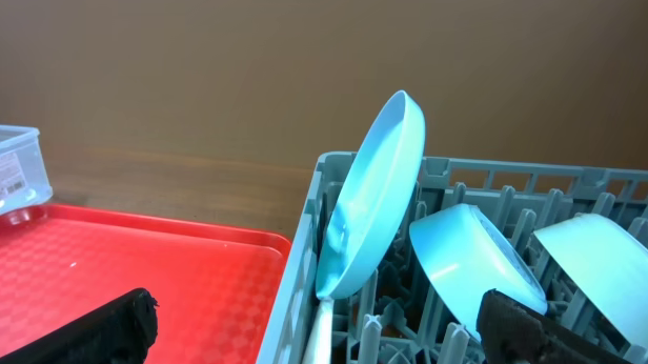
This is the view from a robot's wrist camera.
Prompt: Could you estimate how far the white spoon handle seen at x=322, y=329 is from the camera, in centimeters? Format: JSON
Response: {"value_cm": 26.0}

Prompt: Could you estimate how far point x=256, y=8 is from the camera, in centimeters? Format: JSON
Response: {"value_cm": 54.8}

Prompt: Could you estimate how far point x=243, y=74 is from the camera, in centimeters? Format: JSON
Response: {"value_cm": 59.6}

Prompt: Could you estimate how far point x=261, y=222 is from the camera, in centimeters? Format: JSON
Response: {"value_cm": 47.4}

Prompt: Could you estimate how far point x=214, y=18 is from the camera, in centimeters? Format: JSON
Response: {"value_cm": 56.5}

